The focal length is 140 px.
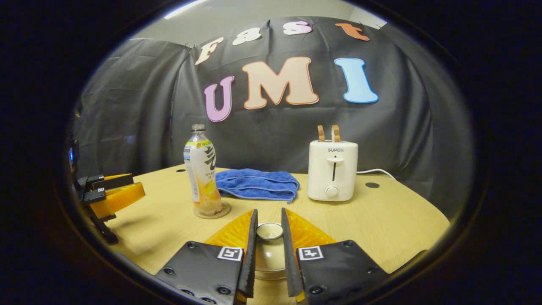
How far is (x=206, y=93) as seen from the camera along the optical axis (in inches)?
32.08

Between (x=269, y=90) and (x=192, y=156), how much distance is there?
599mm

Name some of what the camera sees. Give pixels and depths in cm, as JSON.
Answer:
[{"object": "lid", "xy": [269, 231], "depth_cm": 11.3}, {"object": "bottle", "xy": [202, 171], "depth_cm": 24.3}, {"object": "toaster", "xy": [332, 170], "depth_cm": 31.1}]

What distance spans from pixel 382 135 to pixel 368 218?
446mm

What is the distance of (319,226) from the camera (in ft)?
0.748

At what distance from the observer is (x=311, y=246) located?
0.063 meters

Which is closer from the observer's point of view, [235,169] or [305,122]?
[305,122]

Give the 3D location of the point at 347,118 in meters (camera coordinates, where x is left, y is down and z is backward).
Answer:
(-0.347, -0.196, -0.540)

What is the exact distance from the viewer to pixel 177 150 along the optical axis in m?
0.920

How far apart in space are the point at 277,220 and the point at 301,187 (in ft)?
0.704

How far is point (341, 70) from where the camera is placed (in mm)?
509

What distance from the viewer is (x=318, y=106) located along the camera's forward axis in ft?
1.952

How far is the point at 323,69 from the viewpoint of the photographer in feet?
1.802

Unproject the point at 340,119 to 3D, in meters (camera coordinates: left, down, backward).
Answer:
(-0.317, -0.194, -0.559)

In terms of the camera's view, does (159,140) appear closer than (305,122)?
No

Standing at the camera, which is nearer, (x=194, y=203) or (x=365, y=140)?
(x=194, y=203)

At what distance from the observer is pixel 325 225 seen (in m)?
0.231

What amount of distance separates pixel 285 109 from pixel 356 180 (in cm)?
50.7
